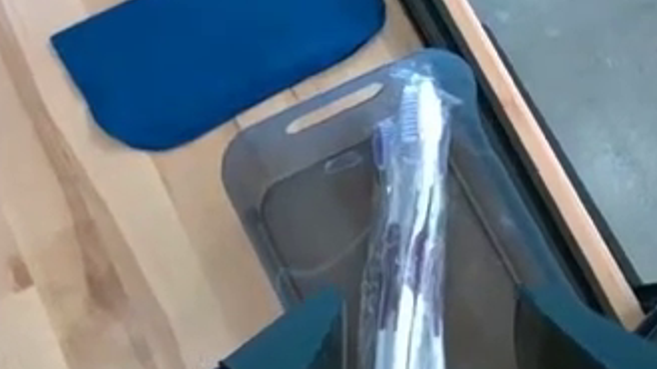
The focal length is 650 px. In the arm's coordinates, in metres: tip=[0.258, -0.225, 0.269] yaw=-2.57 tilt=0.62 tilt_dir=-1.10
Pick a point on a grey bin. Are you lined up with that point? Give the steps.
Grey bin: at (296, 212)
Where the gripper would land if lowered straight down: (370, 359)
Error right in the image ≈ -0.043 m
Error up in the image ≈ 0.086 m
Image right, in the arm's axes = (cos(yaw), sin(yaw)) = (cos(-2.57), sin(-2.57)) = (-0.841, -0.541)
Image up, in the arm's axes = (-sin(yaw), cos(yaw)) = (0.541, -0.841)
Move = error right × image right + error up × image up = -0.043 × (-0.841, -0.541) + 0.086 × (0.541, -0.841) = (0.083, -0.049) m
Goal = tip + move = (0.258, -0.225) + (0.083, -0.049) = (0.341, -0.274) m
Length of the move = √(0.083² + (-0.049)²) = 0.096 m
Lined up (within 0.02 m)? 0.096 ≥ 0.02, so no
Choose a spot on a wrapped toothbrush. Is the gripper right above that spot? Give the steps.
Wrapped toothbrush: at (406, 254)
Where the gripper would land if lowered straight down: (370, 359)
Error right in the image ≈ 0.017 m
Error up in the image ≈ 0.053 m
Image right, in the arm's axes = (cos(yaw), sin(yaw)) = (cos(-2.57), sin(-2.57)) = (-0.841, -0.541)
Image up, in the arm's axes = (-sin(yaw), cos(yaw)) = (0.541, -0.841)
Move = error right × image right + error up × image up = 0.017 × (-0.841, -0.541) + 0.053 × (0.541, -0.841) = (0.014, -0.054) m
Goal = tip + move = (0.258, -0.225) + (0.014, -0.054) = (0.272, -0.279) m
Length of the move = √(0.014² + (-0.054)²) = 0.056 m
Lined up (within 0.02 m)? 0.056 ≥ 0.02, so no
